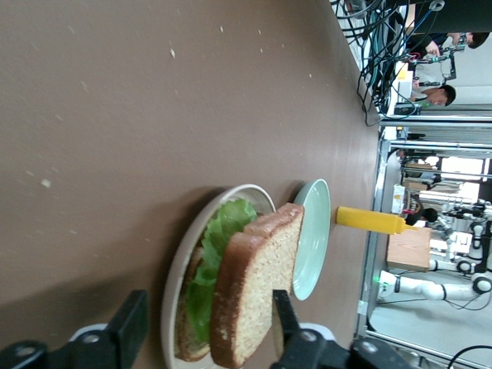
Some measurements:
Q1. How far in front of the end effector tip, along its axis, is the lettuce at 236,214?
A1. 4.0 in

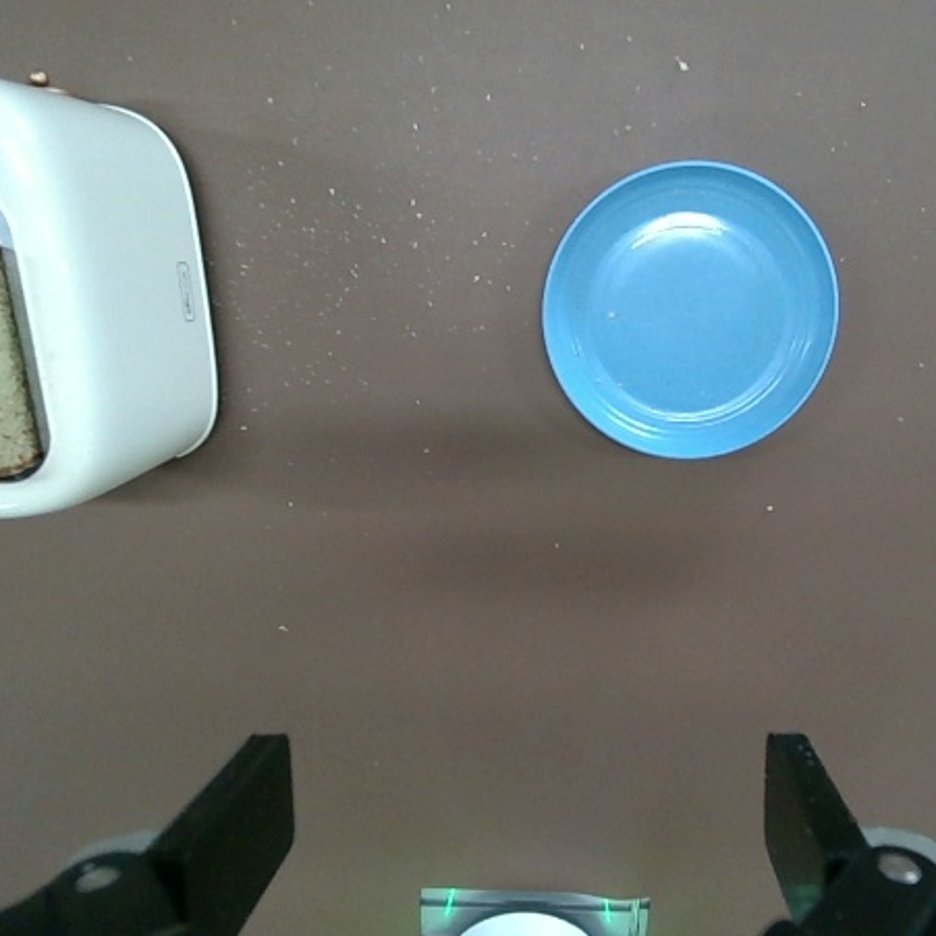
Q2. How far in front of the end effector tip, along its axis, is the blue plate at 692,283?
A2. 15.7 in

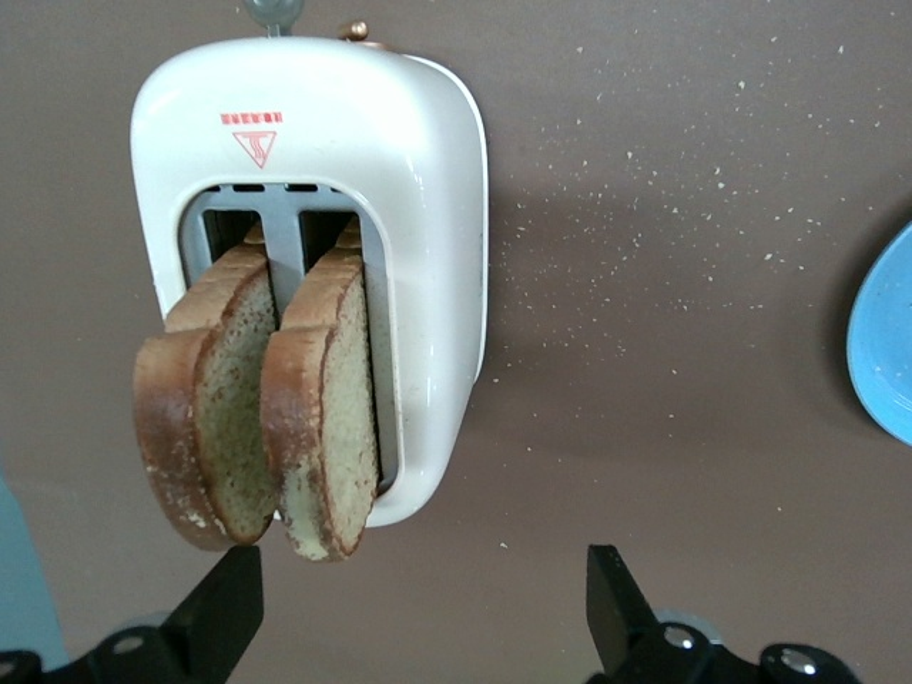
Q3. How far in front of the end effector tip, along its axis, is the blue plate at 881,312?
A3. 7.3 in

